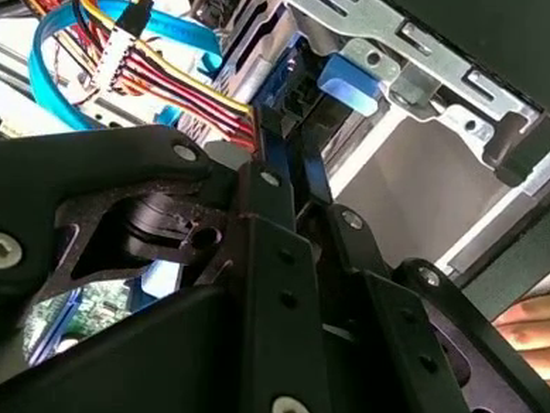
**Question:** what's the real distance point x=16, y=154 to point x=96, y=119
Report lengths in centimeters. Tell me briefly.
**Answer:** The distance separating point x=16, y=154 and point x=96, y=119 is roughly 24 cm.

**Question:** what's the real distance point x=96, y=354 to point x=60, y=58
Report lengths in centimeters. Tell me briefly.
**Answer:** The distance separating point x=96, y=354 and point x=60, y=58 is roughly 26 cm.

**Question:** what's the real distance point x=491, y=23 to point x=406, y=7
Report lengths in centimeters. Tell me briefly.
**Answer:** The distance separating point x=491, y=23 and point x=406, y=7 is roughly 2 cm.

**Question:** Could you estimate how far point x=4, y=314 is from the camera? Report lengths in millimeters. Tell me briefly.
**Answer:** Seen from the camera, point x=4, y=314 lies at a depth of 66 mm.

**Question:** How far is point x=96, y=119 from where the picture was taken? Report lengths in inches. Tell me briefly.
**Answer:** The estimated depth of point x=96, y=119 from the camera is 12 in.

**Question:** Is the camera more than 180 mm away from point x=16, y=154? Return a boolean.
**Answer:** false

